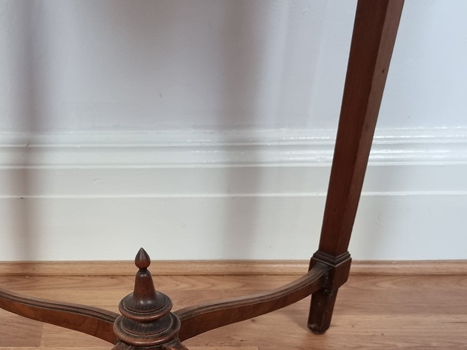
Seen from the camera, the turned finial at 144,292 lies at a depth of 1.0 m.
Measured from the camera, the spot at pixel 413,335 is 1.2 m away.
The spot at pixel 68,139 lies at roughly 1.3 m from the camera.
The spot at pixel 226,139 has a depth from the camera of 1.3 m.
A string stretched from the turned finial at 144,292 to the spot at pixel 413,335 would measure 0.4 m.
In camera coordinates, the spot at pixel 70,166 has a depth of 1.3 m.
